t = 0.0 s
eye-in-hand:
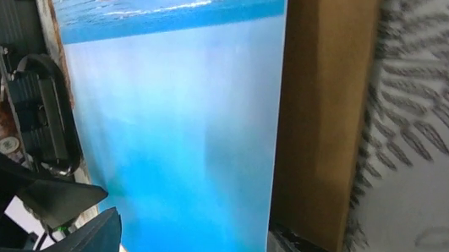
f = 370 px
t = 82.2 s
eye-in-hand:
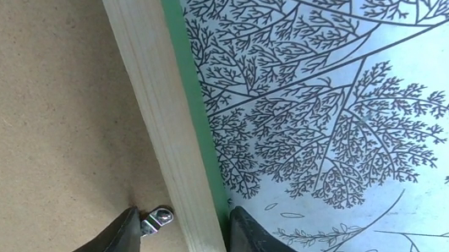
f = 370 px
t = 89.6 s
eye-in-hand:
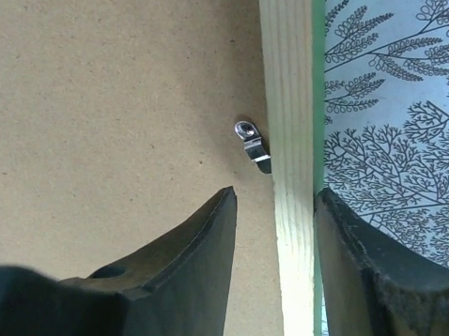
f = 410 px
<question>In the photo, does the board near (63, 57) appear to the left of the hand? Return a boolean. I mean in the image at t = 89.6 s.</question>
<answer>true</answer>
